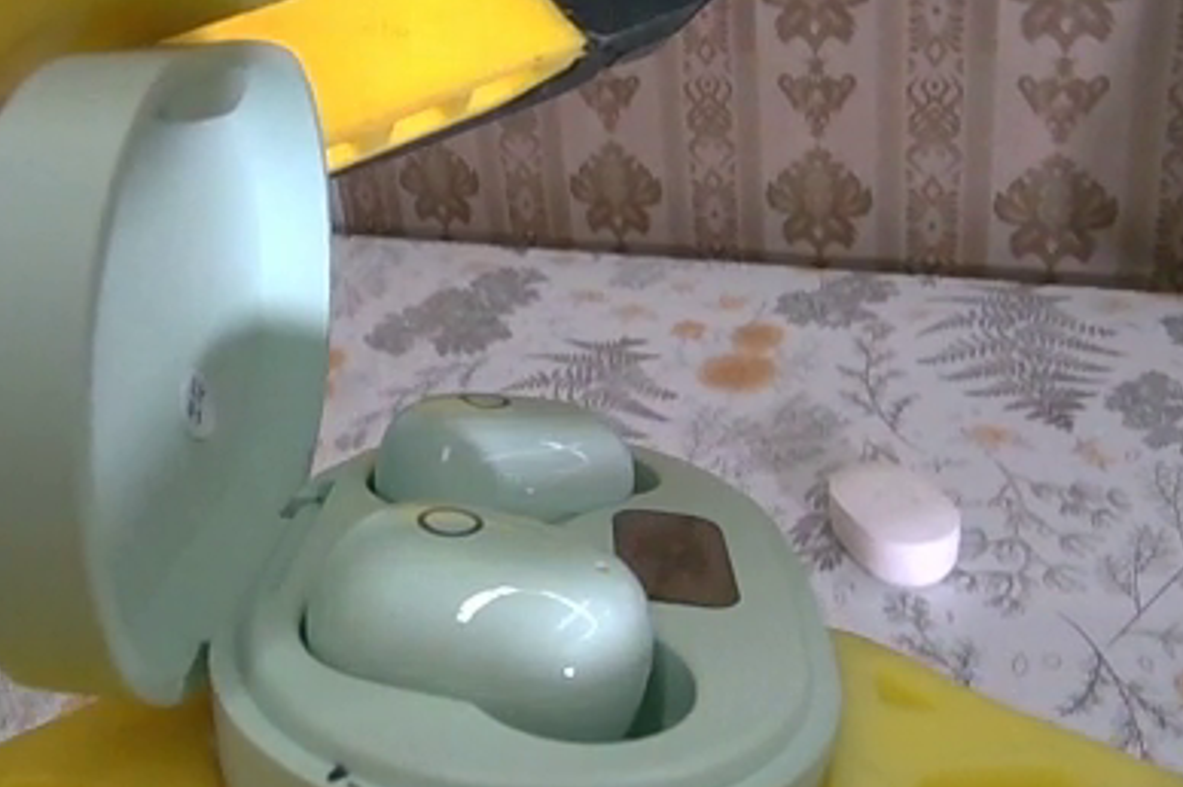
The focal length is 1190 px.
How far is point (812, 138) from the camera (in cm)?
75.3
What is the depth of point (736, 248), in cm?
80.9
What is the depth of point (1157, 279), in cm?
69.6
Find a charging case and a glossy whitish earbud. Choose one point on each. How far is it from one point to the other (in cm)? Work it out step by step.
Charging case: pixel (138, 520), depth ≈ 6.5 cm
Glossy whitish earbud: pixel (489, 611), depth ≈ 6.6 cm
Offset across the image ≈ 2.0 cm
Depth offset = 6.6 - 6.5 = 0.1 cm
Total distance = √(offset across the image² + depth offset²) = √(2.0² + 0.1²) = 2.0 cm
